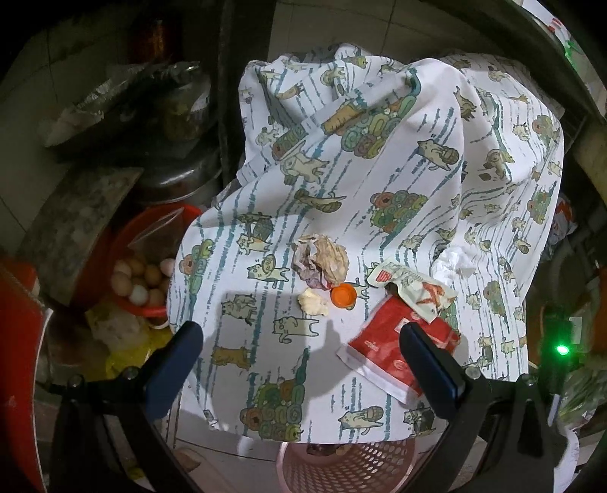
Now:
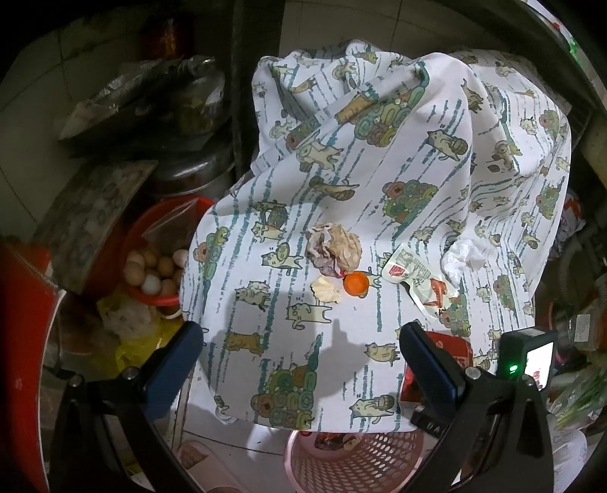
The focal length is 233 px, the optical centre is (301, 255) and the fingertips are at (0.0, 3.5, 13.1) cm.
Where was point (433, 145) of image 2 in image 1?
[423, 155]
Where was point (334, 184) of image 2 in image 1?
[319, 197]
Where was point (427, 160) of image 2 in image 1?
[417, 170]
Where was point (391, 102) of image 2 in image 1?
[380, 111]
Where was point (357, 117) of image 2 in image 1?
[344, 127]
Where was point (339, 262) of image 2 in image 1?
[325, 275]
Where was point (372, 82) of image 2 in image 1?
[361, 88]
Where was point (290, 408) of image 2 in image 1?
[278, 421]
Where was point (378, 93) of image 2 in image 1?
[367, 102]
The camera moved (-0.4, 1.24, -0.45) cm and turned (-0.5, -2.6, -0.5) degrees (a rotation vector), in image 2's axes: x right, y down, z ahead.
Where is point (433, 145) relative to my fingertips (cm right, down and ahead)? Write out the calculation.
Same point in image 1: (423, 155)
Lens distortion: too large to triangulate
Depth ≈ 18.6 cm
Right of the camera ≈ 13.1 cm
Down from the camera ≈ -11.0 cm
Offset = (right, down, depth) - fingertips = (13.1, -11.0, 18.6) - (0.0, 3.5, 13.1) = (13.1, -14.5, 5.5) cm
Would the fingertips close on that exact spot? no
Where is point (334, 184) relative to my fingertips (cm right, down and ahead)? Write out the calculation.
Same point in image 1: (319, 197)
Lens distortion: too large to triangulate
Depth ≈ 22.3 cm
Right of the camera ≈ 3.2 cm
Down from the camera ≈ -7.1 cm
Offset = (right, down, depth) - fingertips = (3.2, -7.1, 22.3) - (0.0, 3.5, 13.1) = (3.2, -10.6, 9.2) cm
Would the fingertips close on that exact spot? no
